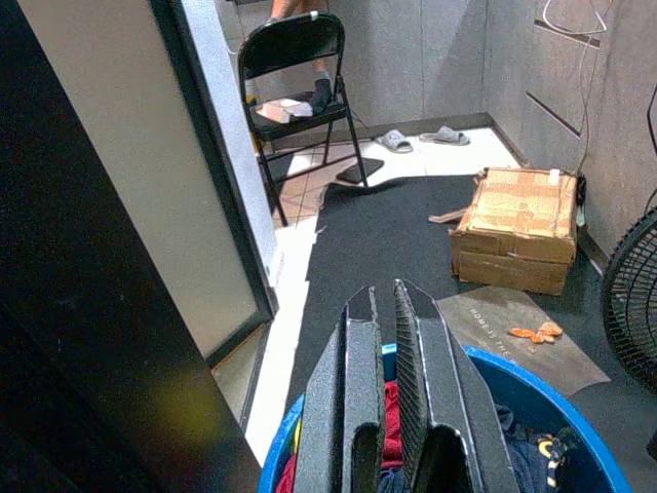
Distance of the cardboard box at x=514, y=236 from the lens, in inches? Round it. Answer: ~43 in
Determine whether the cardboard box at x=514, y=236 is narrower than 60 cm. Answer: yes
